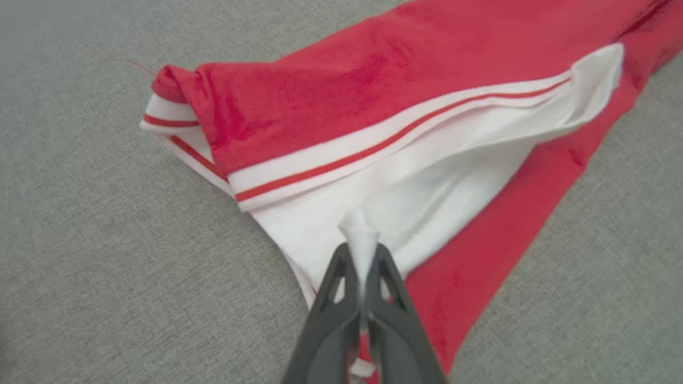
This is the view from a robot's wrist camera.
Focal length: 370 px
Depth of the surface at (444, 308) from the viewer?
It's roughly 14.0cm from the lens.
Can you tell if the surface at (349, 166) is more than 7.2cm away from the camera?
yes
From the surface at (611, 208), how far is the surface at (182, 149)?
Around 20.3cm.
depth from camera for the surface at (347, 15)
I'd estimate 24.1cm.
